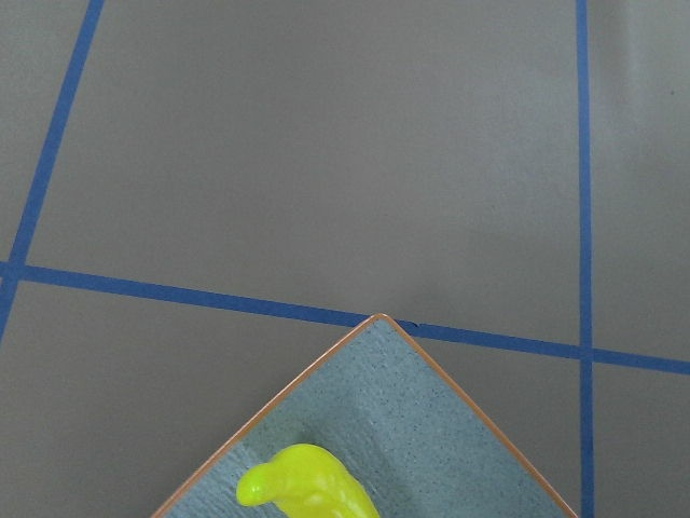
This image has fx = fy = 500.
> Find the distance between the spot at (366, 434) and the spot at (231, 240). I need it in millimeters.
~158 millimeters
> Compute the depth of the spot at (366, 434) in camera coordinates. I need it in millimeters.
~294 millimeters
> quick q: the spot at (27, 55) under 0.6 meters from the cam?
yes
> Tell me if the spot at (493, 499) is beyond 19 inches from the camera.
no
